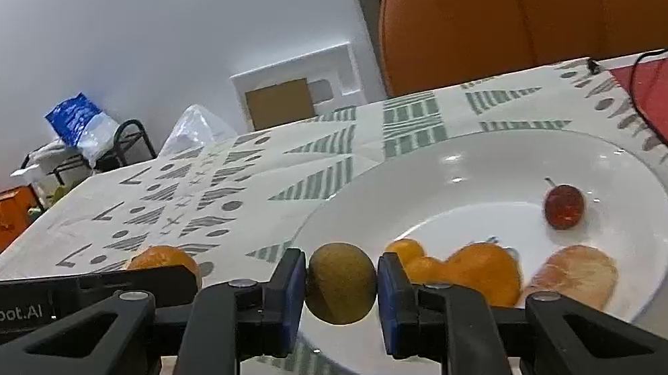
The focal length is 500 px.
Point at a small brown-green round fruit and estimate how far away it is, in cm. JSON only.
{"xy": [339, 290], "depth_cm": 11.9}
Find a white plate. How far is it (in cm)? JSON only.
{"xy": [463, 190], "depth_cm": 31.9}
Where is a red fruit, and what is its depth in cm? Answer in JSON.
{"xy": [564, 206], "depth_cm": 26.2}
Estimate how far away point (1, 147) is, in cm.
209.9
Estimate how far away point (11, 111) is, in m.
2.004
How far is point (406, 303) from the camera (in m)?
0.098
